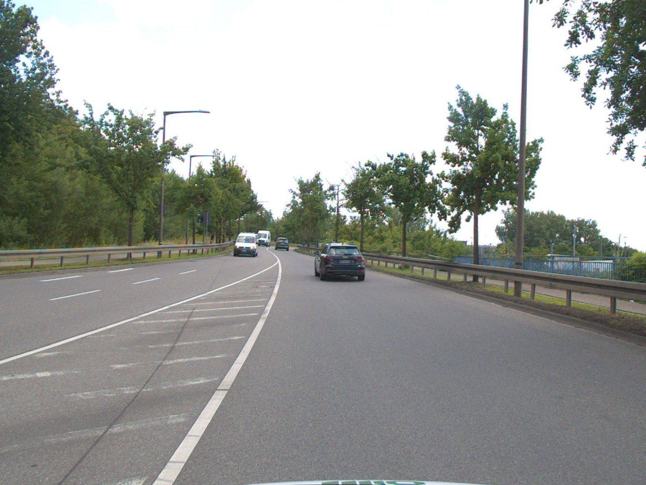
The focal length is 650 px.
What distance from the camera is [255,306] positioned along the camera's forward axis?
15567 mm

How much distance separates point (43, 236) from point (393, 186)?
20.8 meters

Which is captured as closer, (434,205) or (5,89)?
(5,89)

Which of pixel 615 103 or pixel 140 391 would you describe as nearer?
pixel 140 391

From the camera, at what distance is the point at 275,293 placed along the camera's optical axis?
64.7ft

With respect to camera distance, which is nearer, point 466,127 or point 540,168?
point 540,168

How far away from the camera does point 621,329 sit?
11051 mm

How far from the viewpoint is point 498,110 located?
2306 centimetres

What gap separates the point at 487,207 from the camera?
25.0m

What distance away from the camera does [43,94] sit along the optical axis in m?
22.8

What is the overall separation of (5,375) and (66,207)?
108 feet

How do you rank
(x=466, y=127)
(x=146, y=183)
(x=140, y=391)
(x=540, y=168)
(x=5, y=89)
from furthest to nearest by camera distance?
(x=146, y=183)
(x=5, y=89)
(x=466, y=127)
(x=540, y=168)
(x=140, y=391)

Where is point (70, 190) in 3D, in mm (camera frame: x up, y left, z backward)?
(2842, 14631, -38209)

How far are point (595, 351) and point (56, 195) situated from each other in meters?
34.9

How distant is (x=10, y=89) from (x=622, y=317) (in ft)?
68.5

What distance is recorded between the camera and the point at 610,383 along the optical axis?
7.24 m

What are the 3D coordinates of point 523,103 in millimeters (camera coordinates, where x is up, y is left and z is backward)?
(3656, -5518, -17839)

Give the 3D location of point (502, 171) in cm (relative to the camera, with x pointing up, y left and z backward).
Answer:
(226, -601, -2165)

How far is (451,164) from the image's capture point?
78.8ft

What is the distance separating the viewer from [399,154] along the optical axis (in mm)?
35127

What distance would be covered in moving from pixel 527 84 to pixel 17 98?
16.8 m

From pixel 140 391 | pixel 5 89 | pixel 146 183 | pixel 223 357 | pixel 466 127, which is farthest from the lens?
pixel 146 183

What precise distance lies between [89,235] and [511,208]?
32623 millimetres
